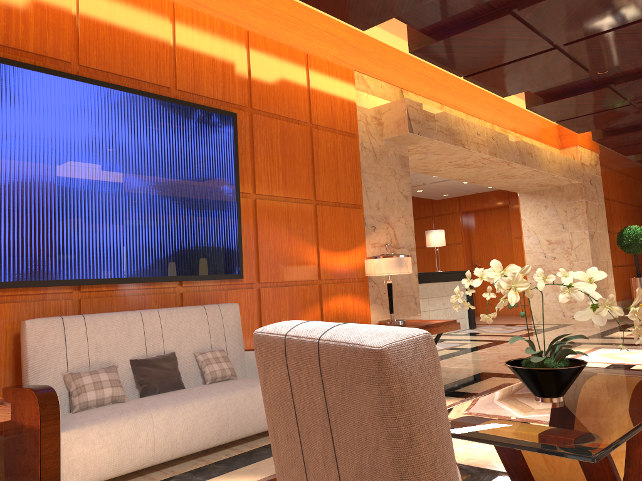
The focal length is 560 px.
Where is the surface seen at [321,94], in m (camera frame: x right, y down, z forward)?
(0.01, -1.31, 5.87)

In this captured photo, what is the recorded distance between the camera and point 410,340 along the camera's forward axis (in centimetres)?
88

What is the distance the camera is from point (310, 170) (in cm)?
559

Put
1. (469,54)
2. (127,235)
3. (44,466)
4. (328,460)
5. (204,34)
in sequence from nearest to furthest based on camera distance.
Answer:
1. (328,460)
2. (44,466)
3. (127,235)
4. (204,34)
5. (469,54)

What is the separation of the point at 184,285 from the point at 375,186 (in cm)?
287

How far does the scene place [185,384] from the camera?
3.86m

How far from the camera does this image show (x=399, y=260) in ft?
17.0

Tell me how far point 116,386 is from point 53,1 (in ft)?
8.67

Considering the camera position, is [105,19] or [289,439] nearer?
[289,439]

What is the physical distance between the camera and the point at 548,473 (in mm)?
2253

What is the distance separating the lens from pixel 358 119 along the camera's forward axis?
6369mm

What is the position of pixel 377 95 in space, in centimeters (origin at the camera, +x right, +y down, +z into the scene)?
(68, -148, 671)

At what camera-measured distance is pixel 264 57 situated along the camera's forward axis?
17.4 ft

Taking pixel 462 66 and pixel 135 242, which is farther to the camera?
pixel 462 66

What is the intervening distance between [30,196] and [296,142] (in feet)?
8.57

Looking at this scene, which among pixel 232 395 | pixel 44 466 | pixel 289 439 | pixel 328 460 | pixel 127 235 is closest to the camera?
pixel 328 460

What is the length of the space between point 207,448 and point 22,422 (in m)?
1.08

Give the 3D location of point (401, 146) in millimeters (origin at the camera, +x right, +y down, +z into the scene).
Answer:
(1011, -905, 6971)

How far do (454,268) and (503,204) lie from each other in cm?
206

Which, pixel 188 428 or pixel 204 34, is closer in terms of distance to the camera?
pixel 188 428

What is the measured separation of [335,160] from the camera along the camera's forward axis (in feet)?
19.4

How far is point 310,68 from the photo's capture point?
228 inches

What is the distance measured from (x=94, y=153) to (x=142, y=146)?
1.25ft
